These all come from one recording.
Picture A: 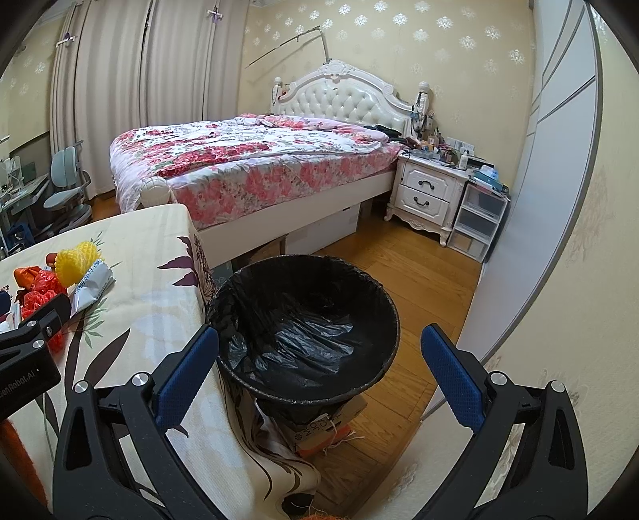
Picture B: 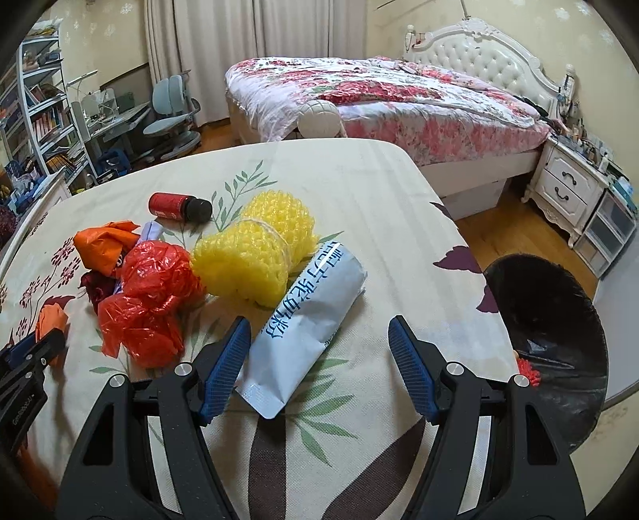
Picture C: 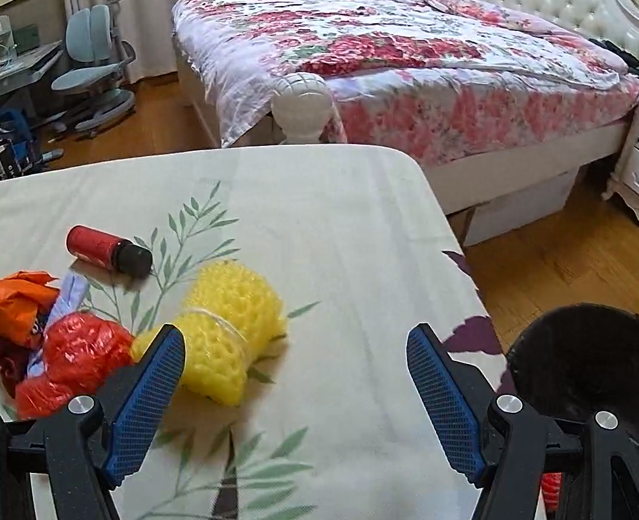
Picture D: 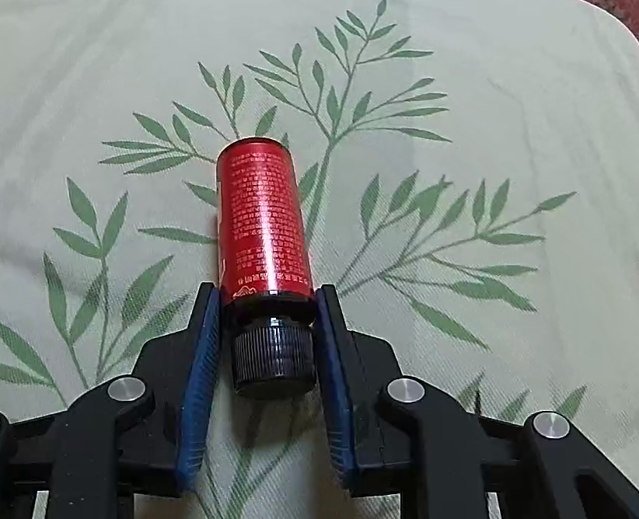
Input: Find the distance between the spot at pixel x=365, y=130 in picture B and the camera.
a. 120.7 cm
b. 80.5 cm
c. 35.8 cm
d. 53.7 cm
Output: d.
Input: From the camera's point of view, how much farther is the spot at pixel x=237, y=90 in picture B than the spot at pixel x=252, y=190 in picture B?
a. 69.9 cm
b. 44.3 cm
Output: a.
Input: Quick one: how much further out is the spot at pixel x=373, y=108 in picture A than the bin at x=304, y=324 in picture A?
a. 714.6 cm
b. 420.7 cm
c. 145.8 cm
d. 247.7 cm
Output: c.
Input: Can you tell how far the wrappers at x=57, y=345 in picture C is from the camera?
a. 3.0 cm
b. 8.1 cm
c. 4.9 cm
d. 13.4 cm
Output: d.
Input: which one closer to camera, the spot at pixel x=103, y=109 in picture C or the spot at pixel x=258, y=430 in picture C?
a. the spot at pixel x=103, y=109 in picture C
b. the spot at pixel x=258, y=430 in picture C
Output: b.
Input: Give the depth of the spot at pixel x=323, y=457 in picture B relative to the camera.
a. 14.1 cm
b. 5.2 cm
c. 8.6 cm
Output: c.
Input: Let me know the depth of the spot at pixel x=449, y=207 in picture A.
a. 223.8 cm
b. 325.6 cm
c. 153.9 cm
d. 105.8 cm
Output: c.
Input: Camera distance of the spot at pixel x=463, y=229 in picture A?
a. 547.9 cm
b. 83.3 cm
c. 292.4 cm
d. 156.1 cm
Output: d.
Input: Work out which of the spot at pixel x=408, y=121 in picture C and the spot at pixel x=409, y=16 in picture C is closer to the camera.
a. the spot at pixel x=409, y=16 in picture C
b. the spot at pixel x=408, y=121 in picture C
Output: b.
